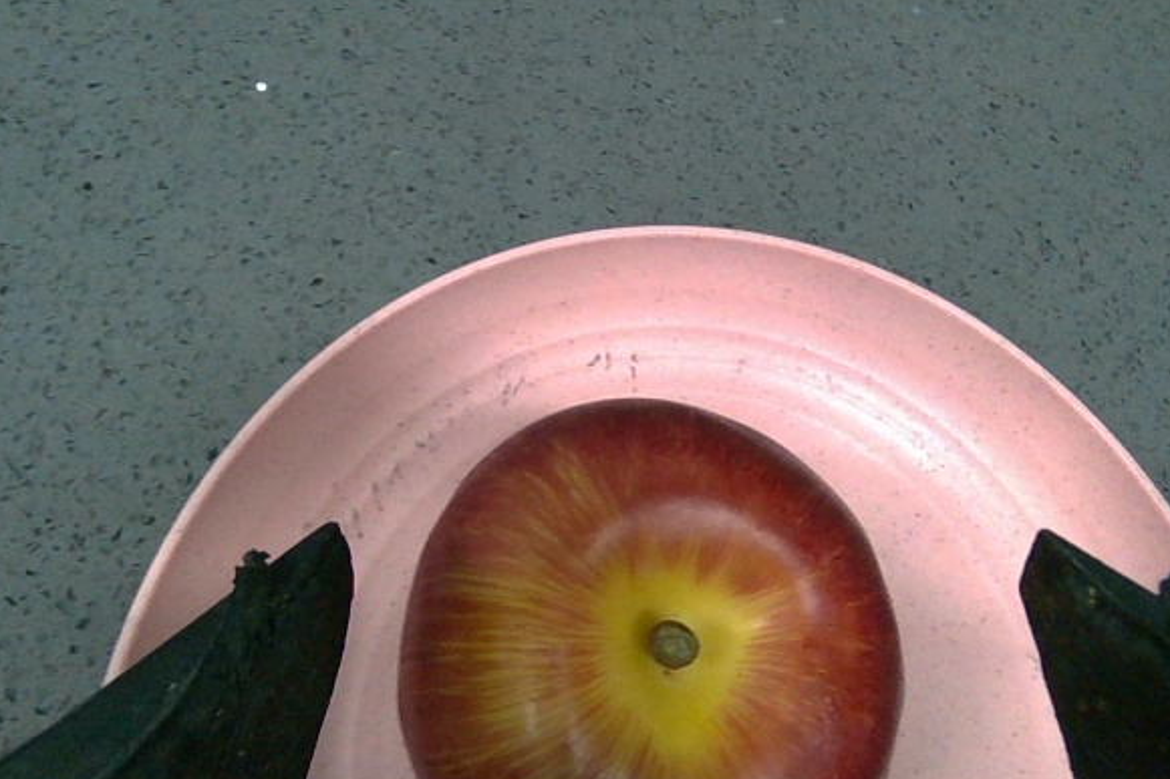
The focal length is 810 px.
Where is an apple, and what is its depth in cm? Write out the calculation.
Location: (653, 651)
Edges: (403, 640), (897, 640)
Apparent size = 897 - 403 = 494 px
Physical size ≈ 6.8 cm
Distance from the camera = focal length × physical size / apparent size = 810 × 6.8 / 494 = 11.1 cm
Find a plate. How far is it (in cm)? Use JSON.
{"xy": [957, 449], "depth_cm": 19.0}
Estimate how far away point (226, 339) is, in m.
0.19
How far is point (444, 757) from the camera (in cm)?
10.1
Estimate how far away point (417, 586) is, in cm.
11.5
